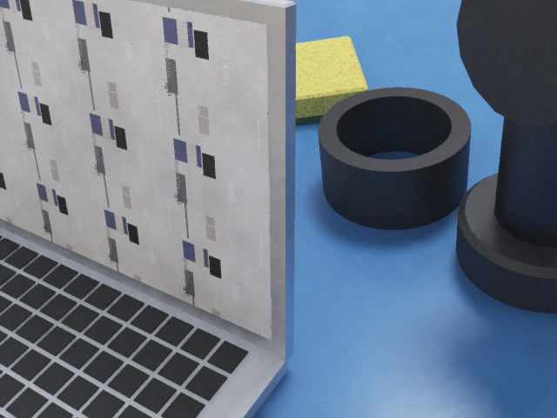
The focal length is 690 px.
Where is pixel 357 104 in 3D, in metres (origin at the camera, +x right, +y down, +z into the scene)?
(0.055, -0.074, 0.487)

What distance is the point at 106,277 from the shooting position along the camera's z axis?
43.1 cm

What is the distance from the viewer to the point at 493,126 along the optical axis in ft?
1.736

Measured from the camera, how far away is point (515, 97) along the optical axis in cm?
32.1

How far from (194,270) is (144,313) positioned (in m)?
0.049

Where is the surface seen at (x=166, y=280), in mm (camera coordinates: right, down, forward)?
(-64, 41, 396)

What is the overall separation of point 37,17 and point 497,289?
28.9 centimetres

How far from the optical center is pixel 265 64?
291 mm

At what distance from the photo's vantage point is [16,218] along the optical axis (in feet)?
1.520

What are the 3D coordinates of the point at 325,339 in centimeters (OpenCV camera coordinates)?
(2.7, 7.3, 39.1)

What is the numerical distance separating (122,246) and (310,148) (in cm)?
18.7

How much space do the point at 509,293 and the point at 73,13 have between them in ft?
0.900

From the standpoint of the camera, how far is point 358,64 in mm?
574

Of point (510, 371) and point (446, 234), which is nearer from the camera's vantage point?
point (510, 371)

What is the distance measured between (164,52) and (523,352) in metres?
0.241

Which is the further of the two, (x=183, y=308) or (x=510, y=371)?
(x=183, y=308)

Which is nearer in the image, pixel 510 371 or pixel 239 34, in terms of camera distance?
pixel 239 34

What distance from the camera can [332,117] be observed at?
478 mm

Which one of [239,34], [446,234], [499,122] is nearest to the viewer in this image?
[239,34]

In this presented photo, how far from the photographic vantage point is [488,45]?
1.057 feet

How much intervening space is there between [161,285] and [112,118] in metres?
0.101

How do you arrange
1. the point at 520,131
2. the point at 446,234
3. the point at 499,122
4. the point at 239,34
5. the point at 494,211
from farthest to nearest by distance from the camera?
1. the point at 499,122
2. the point at 446,234
3. the point at 494,211
4. the point at 520,131
5. the point at 239,34

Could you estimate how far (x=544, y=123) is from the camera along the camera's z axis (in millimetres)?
312
